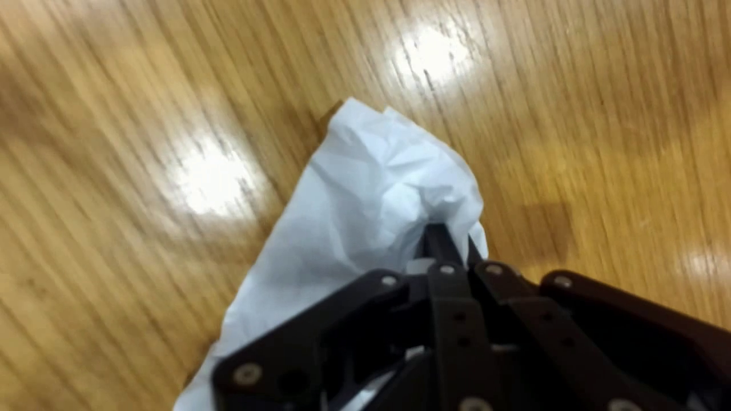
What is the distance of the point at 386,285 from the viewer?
11.7 centimetres

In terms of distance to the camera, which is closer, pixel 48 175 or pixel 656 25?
pixel 48 175

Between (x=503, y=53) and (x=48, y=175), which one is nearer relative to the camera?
(x=48, y=175)

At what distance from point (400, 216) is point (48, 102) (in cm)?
12.3

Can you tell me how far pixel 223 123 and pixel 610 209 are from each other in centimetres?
17.1

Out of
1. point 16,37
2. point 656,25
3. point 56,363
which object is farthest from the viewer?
point 656,25

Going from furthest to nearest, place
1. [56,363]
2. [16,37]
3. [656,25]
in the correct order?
[656,25]
[56,363]
[16,37]

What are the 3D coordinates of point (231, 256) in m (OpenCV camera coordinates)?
(-0.052, 0.019, 0.159)

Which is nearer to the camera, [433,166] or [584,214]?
[433,166]

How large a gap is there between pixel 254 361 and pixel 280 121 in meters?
0.090

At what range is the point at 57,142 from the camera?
137 mm

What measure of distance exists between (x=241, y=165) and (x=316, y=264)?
4.8 cm

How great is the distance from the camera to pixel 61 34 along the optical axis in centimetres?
13.1

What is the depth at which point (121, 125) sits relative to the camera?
0.140 metres

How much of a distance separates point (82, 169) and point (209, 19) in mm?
66

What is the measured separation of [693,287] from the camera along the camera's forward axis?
0.705ft

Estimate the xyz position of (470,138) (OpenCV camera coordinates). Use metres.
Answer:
(0.041, -0.028, 0.169)

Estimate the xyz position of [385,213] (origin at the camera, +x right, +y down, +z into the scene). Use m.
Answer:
(0.006, 0.002, 0.161)

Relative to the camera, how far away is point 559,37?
16.8 cm

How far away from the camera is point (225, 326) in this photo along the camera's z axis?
16.4 cm

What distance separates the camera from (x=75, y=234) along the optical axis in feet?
0.475

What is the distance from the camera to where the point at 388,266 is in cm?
16.7

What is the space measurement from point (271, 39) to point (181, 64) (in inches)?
1.23
